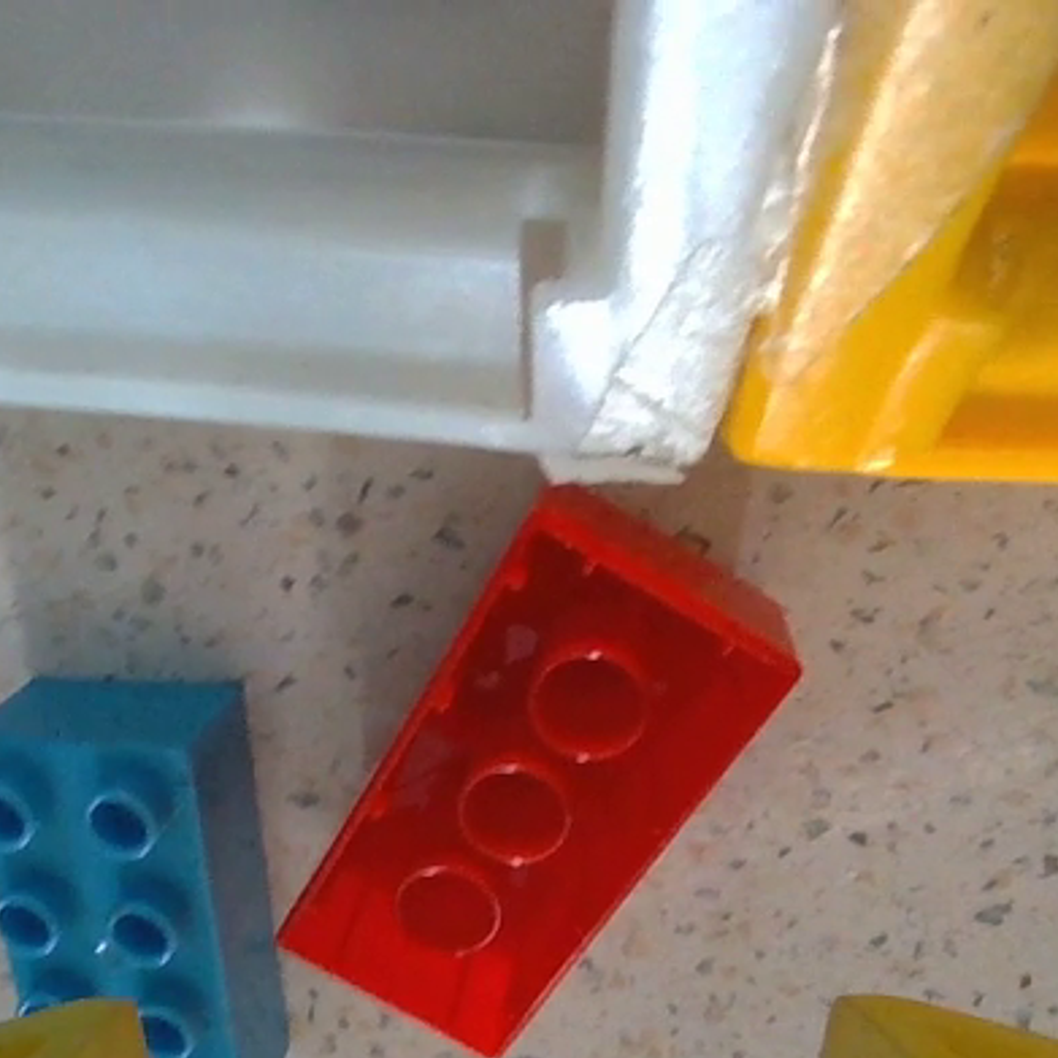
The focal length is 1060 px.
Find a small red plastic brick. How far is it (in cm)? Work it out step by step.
Location: (537, 767)
Endpoints: (415, 706), (661, 853)
Size in the image = √((661 − 415)² + (853 − 706)²) = 287 px
Actual size ≈ 3.1 cm
Distance from the camera = focal length × actual size ÷ size in the image = 1060 × 3.1 ÷ 287 = 11.4 cm
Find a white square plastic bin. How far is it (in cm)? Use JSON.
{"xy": [139, 258], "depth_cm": 8.5}
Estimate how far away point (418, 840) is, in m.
0.123
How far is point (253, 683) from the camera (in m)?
0.143
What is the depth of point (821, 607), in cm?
12.7
